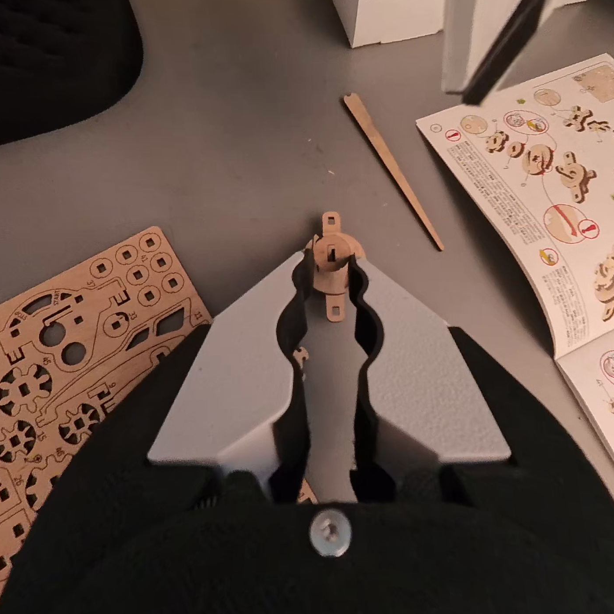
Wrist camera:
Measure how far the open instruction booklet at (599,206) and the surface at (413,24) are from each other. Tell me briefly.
148 mm
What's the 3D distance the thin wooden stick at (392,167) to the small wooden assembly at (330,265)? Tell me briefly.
About 77 mm apart.
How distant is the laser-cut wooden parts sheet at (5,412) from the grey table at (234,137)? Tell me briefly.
Approximately 166 mm.
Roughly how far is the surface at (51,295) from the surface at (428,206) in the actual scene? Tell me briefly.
It's about 191 mm.
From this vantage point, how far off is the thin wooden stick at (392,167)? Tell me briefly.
That's 185 mm.
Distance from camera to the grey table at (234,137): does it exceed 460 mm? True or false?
false
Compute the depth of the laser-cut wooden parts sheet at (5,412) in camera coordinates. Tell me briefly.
Somewhere near 167 mm.
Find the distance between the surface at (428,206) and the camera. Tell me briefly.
Depth: 184 mm.
